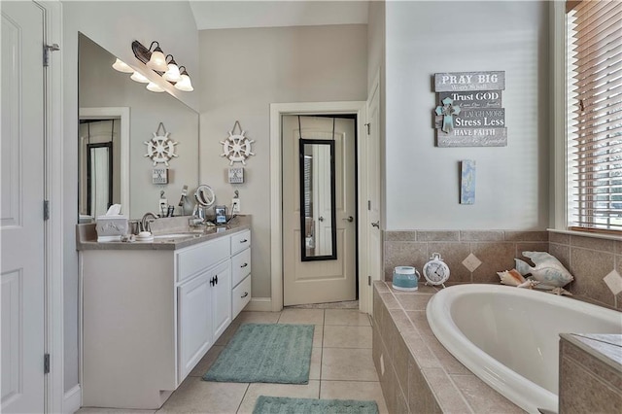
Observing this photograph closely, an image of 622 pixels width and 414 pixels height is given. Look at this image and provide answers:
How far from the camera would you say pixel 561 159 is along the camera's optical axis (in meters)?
1.75

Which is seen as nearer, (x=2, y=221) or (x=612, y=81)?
(x=2, y=221)

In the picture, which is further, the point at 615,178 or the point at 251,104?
the point at 251,104

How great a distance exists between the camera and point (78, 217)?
4.93 ft

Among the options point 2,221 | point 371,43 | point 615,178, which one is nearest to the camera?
point 2,221

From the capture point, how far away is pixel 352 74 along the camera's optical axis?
282 centimetres

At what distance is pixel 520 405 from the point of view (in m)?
0.70

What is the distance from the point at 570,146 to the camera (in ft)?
5.56

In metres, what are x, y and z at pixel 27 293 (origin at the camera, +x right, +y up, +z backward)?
(-1.24, -0.38, -1.25)

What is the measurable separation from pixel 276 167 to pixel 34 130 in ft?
5.87

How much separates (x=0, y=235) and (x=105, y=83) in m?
1.03

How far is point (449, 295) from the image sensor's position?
1.43 meters

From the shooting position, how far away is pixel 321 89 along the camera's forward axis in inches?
112

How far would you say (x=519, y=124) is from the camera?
72.7 inches

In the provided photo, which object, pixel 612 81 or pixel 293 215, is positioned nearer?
pixel 612 81

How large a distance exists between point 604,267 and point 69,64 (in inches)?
114

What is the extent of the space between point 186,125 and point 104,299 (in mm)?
1711

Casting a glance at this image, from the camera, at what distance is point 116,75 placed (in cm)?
180

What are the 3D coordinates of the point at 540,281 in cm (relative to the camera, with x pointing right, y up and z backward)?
(131, -42, -163)

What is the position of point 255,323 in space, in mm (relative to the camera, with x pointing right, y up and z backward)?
(-496, -1031, -2527)

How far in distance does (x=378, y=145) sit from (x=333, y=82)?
41.7 inches

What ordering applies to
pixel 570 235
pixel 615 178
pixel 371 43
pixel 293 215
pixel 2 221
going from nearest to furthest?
pixel 2 221
pixel 615 178
pixel 570 235
pixel 371 43
pixel 293 215

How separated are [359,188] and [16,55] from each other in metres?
2.43
